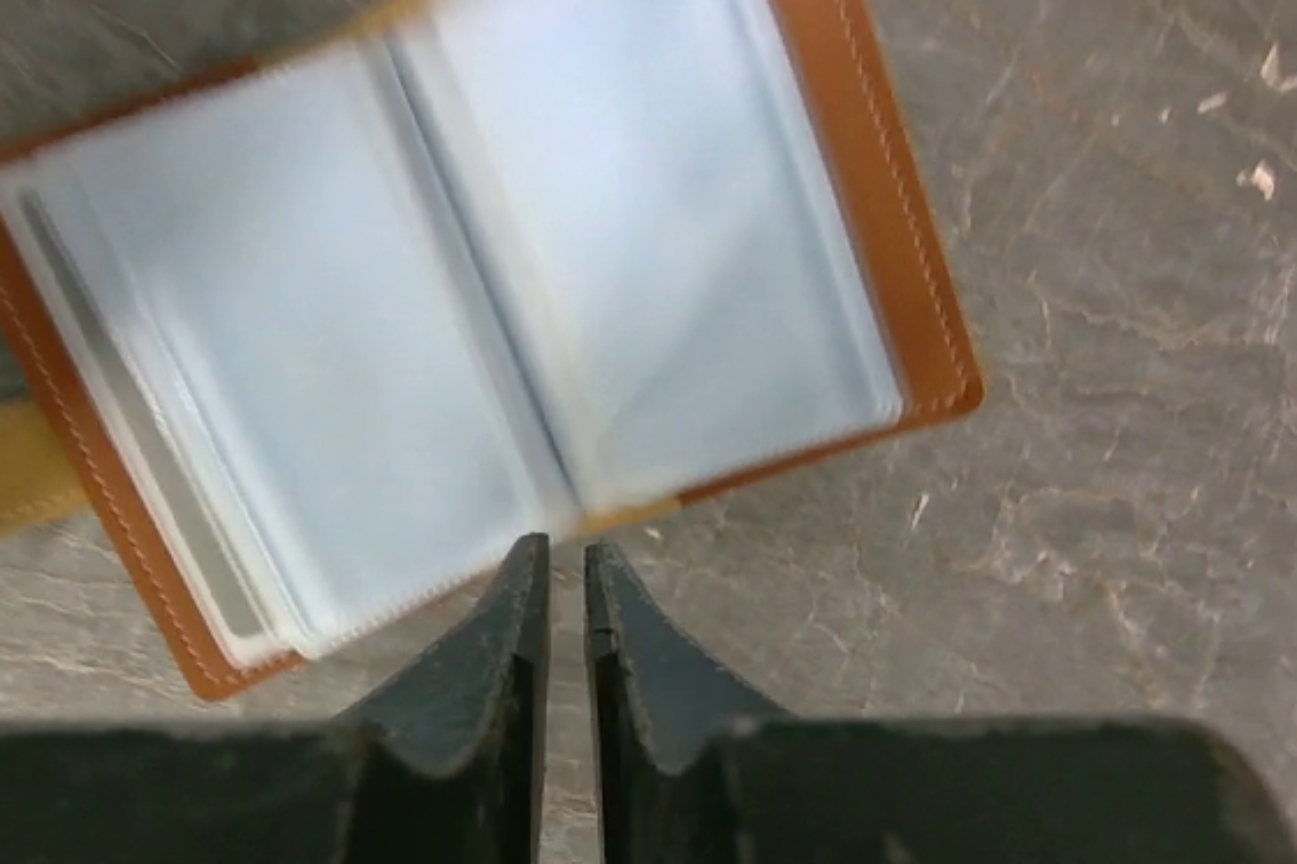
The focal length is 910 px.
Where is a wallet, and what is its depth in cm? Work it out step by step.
Position in the image: (559, 251)
Opposite edges: (56, 431), (896, 110)
Size in the image = sqrt((896 - 56)^2 + (431 - 110)^2) = 899 px
True size: about 15.8 cm
Distance = focal length * true size / size in the image = 910 * 15.8 / 899 = 16.0 cm
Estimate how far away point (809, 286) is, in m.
0.166
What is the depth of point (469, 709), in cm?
8.1
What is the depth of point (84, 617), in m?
0.168
